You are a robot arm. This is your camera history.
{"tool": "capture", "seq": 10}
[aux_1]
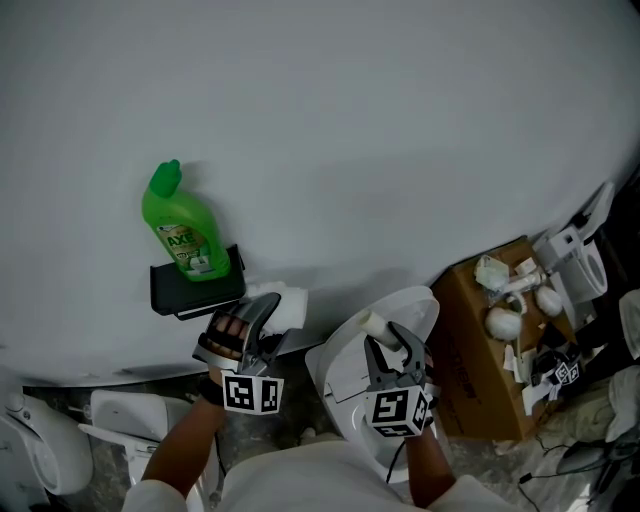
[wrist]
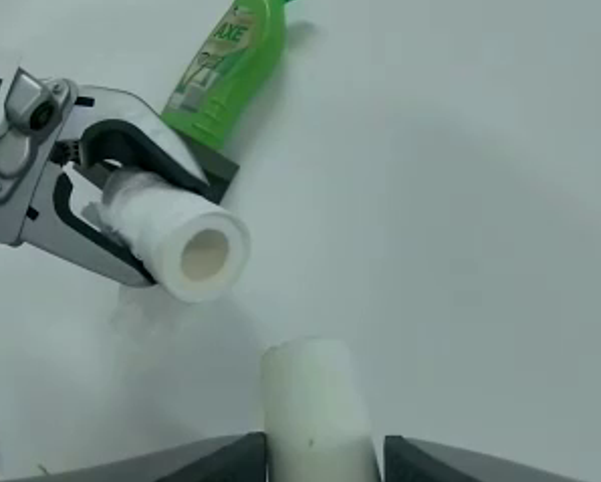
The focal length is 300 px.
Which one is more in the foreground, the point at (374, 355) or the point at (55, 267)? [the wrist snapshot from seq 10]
The point at (374, 355).

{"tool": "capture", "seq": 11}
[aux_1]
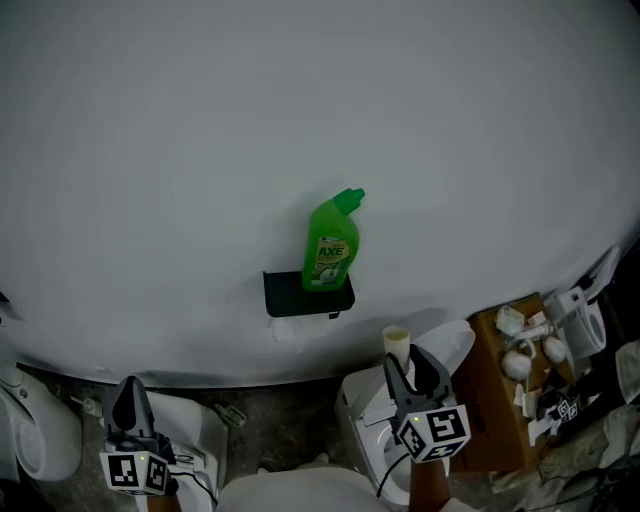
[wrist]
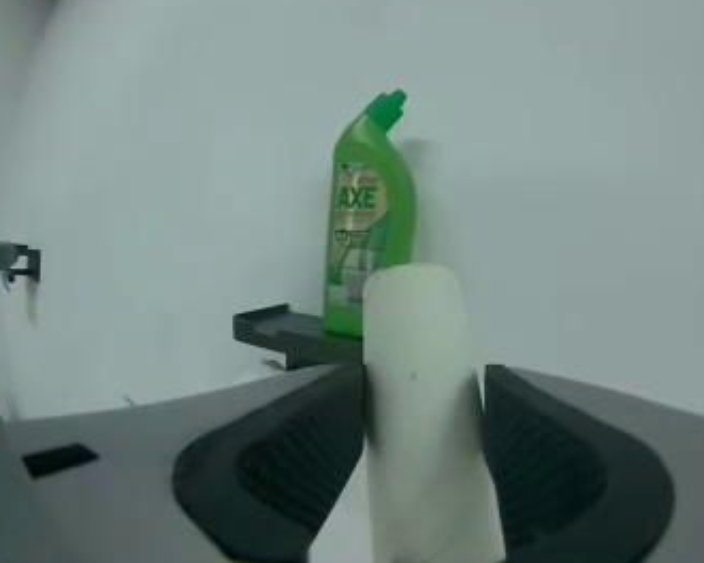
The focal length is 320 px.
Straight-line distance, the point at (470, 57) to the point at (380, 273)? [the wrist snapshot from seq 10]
25.0 cm.

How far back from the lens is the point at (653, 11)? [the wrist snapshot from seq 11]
17.1 cm.

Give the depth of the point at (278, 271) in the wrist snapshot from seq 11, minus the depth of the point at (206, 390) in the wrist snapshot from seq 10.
7.4 cm.

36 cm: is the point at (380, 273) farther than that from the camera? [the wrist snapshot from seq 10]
No.

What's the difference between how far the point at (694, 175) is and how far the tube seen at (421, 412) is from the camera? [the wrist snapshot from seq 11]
8.0 cm.

